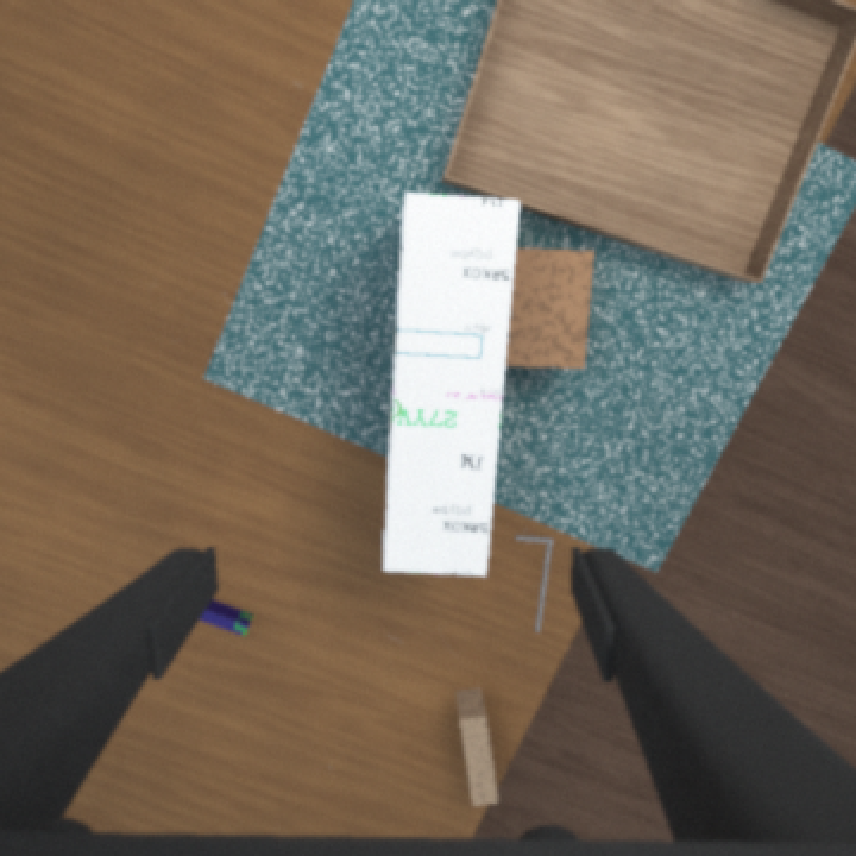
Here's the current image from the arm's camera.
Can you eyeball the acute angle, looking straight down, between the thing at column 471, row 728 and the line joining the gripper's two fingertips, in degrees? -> 82
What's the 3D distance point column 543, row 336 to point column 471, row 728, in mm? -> 251
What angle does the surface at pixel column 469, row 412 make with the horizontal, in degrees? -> 0
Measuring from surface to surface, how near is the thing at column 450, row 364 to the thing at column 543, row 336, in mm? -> 5
